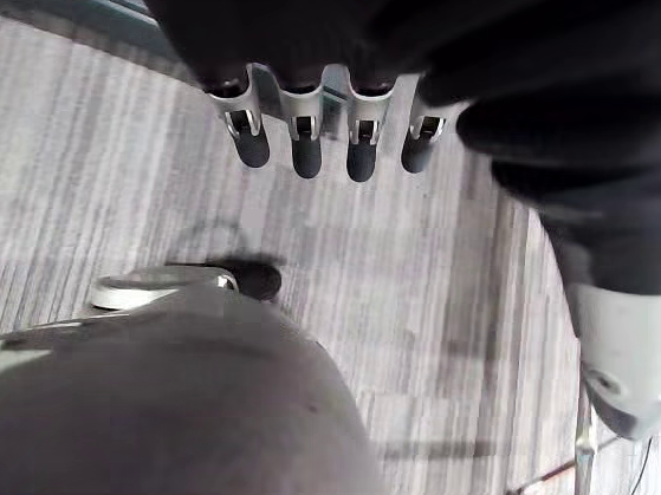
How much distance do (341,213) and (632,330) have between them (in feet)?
1.99

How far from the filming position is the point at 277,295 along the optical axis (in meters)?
0.62

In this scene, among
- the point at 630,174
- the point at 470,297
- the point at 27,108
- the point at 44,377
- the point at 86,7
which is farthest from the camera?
the point at 470,297

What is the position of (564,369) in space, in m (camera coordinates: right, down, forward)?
(0.588, 0.306, 0.872)

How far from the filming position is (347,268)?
0.68 m

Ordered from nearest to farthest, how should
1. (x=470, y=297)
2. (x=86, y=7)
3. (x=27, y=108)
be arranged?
1. (x=86, y=7)
2. (x=27, y=108)
3. (x=470, y=297)

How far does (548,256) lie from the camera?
0.89 meters

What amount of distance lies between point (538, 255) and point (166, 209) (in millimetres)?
835

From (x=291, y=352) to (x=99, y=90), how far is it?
574 mm

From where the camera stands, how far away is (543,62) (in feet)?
0.18

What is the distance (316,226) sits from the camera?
2.169 feet

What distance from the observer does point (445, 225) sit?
77.5cm

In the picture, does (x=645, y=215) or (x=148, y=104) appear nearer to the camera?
(x=645, y=215)

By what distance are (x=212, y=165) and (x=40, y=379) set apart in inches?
20.77

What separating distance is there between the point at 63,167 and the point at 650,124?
0.64 m

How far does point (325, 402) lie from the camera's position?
0.14 m

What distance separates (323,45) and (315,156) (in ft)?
0.29

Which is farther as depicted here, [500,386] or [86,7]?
[500,386]

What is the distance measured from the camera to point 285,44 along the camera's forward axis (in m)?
0.08

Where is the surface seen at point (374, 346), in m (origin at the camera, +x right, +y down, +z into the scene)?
(0.085, 0.190, 0.679)

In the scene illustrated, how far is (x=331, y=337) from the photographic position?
25.55 inches

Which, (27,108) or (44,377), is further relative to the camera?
(27,108)

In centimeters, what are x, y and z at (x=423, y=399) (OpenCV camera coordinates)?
(18.8, 30.6, 70.8)
